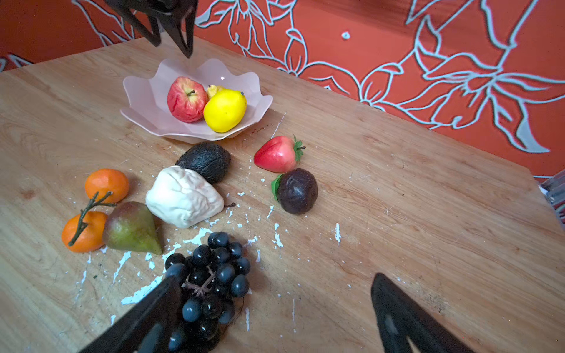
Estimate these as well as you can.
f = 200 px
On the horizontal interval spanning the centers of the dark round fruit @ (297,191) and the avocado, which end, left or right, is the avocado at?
Left
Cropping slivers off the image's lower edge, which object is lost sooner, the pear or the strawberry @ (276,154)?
The pear
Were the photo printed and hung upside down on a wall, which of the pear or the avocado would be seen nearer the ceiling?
The pear
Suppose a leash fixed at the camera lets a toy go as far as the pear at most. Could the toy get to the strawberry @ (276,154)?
No
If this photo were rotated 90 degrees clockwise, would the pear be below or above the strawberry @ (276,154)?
Above
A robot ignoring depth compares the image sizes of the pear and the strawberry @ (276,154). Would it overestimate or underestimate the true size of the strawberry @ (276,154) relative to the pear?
Underestimate
